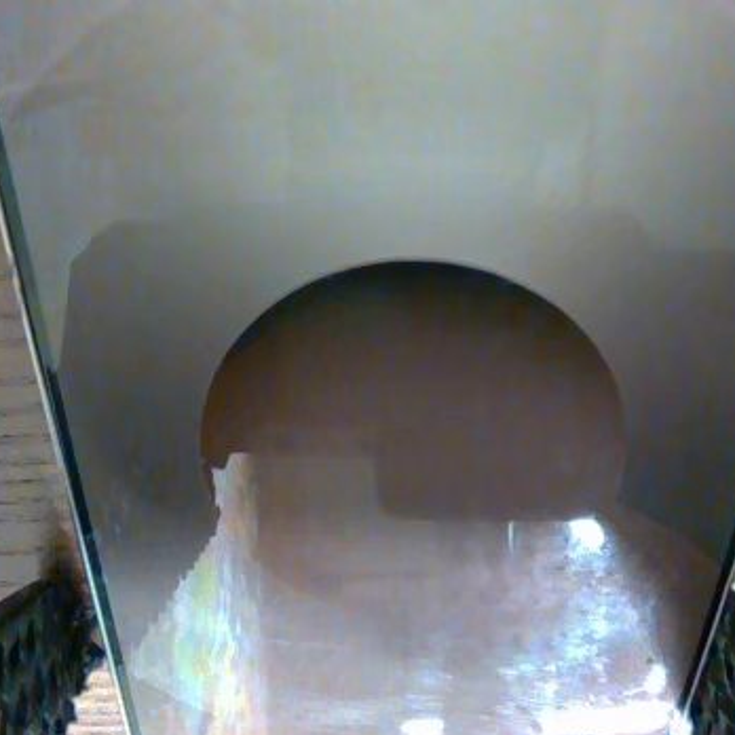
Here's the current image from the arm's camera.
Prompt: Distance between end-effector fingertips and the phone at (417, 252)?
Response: 2.1 inches

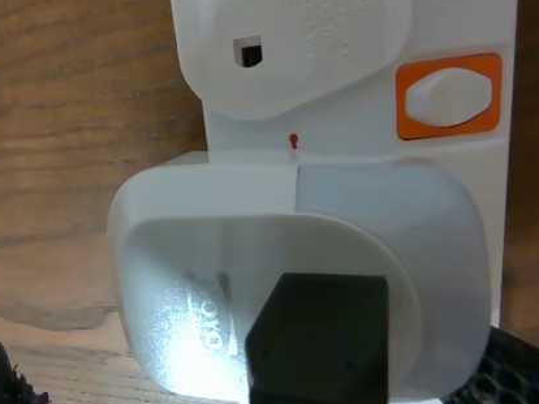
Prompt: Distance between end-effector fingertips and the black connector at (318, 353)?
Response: 2.1 inches

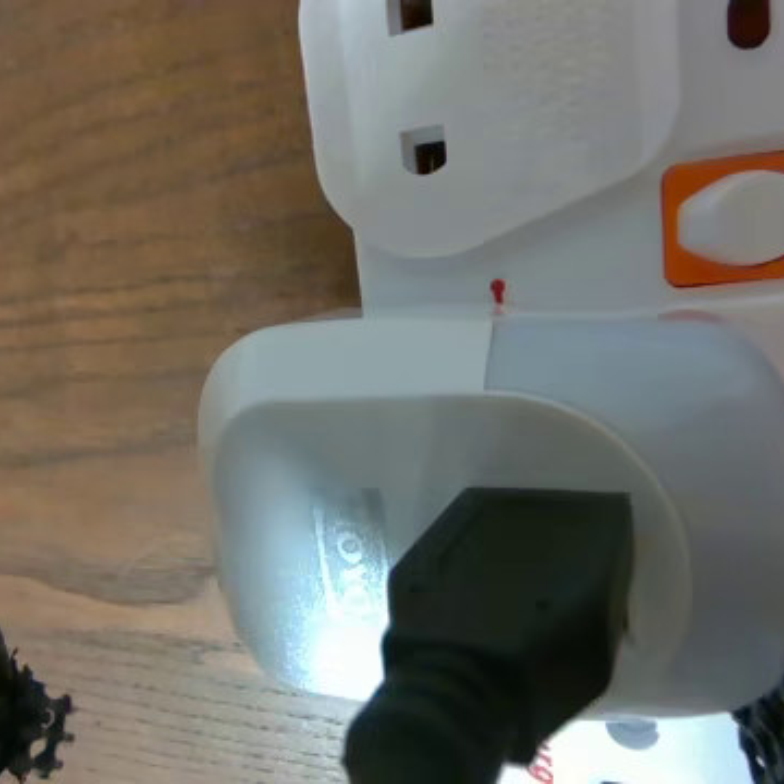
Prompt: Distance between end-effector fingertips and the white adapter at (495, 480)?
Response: 1.5 inches

